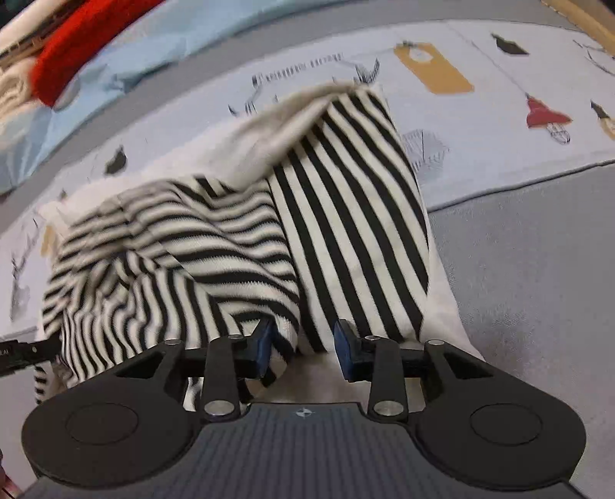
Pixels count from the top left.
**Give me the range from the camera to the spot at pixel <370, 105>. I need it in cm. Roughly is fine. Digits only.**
23

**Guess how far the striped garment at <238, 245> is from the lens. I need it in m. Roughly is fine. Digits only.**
0.19

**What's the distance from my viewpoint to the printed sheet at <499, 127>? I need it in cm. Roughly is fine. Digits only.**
21

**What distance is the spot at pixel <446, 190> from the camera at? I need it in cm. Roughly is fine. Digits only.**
20

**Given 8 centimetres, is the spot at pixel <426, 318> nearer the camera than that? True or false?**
False.

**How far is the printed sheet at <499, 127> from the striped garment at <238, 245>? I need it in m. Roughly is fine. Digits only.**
0.26

